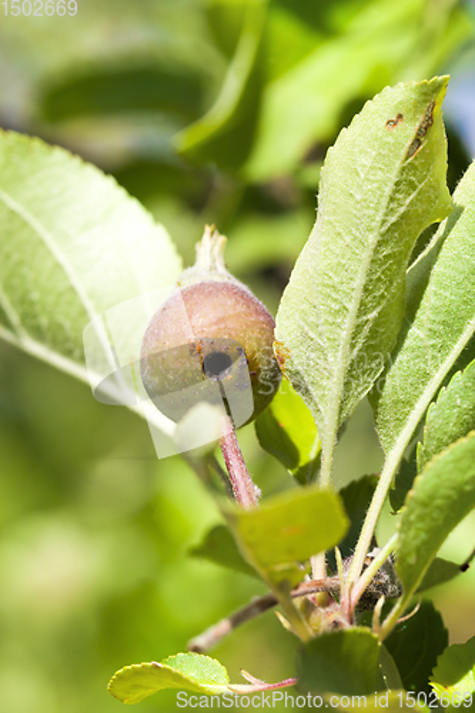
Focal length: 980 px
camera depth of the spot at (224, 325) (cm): 15.1
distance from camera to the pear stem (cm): 14.2
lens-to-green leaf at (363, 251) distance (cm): 14.3
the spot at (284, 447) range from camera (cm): 17.5
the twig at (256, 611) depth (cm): 12.8
